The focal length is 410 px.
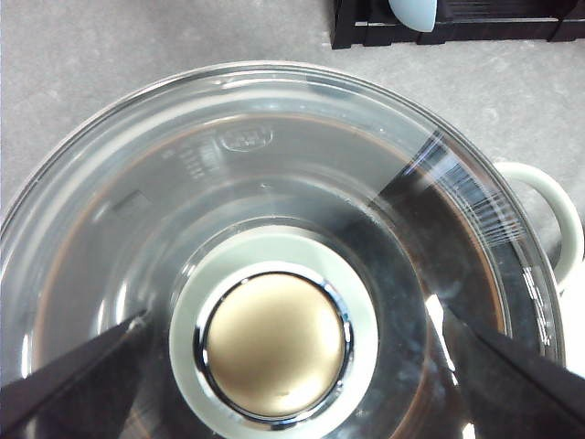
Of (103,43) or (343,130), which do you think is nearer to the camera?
(343,130)

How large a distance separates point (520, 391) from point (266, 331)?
0.06m

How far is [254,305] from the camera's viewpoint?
11.9 cm

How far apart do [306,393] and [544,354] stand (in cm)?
12.2

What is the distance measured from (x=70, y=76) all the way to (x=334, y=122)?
0.25 meters

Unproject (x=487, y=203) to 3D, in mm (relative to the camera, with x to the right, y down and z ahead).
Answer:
(85, -7, 193)

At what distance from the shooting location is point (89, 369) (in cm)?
8.0

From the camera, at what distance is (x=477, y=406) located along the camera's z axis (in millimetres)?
101

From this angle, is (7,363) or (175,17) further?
(175,17)

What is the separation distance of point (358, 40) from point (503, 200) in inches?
8.66

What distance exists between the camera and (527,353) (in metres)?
0.09

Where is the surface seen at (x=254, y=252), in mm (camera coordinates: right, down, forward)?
(-16, 11, 133)

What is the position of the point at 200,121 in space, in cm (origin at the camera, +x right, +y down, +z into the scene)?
(-4.8, -4.5, 19.2)

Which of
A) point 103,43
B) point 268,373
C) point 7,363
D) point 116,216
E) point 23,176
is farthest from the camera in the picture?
point 103,43

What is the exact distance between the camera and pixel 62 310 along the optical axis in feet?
0.62

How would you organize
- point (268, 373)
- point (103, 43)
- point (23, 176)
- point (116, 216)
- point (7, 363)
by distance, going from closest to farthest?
point (268, 373) < point (7, 363) < point (116, 216) < point (23, 176) < point (103, 43)

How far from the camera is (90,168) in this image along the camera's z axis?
0.18m

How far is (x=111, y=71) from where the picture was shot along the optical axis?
1.105 feet

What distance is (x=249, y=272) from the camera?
122 millimetres

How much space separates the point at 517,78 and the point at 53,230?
1.188ft

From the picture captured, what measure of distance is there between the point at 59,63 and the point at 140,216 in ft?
0.71

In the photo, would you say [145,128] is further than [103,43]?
No

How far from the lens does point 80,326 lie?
19.7 cm
